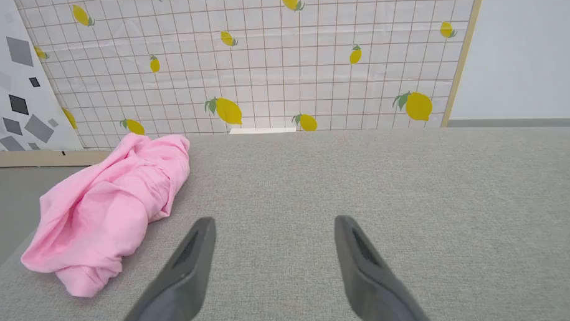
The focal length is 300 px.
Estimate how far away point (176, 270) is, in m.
0.083
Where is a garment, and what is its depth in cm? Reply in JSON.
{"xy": [101, 207], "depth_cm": 29.0}
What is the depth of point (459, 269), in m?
0.244
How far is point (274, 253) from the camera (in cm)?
27.2
